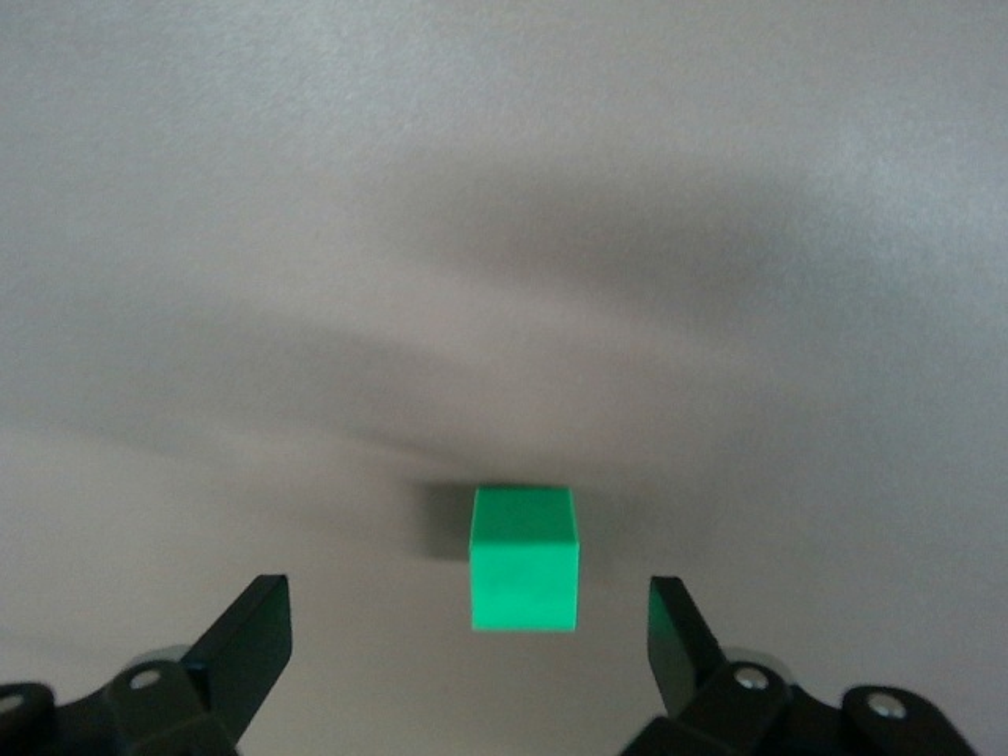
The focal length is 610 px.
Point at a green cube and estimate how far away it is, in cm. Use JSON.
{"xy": [523, 542], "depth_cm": 18.4}
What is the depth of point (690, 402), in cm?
20.6
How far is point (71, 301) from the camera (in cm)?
20.2
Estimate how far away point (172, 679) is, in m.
0.106
